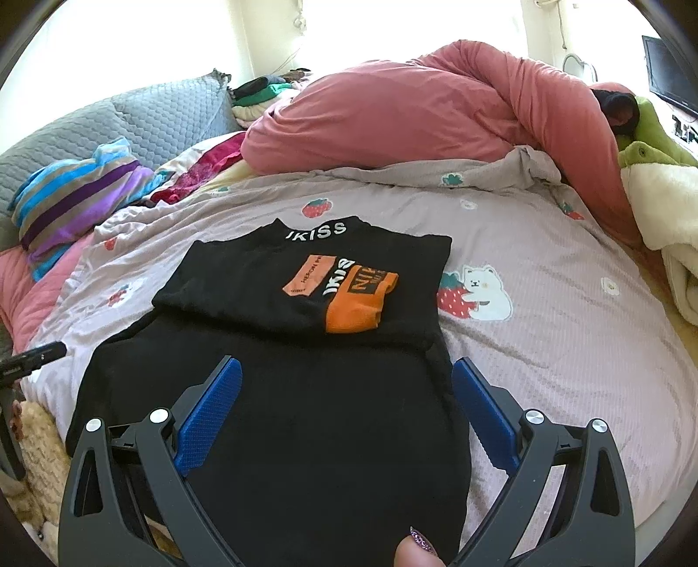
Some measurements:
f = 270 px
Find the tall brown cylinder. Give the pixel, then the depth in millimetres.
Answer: I can't spot any tall brown cylinder.
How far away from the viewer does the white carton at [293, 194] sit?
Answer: I can't answer that: there isn't a white carton in the photo.
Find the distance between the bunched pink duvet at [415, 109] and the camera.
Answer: Estimated at 423 mm.
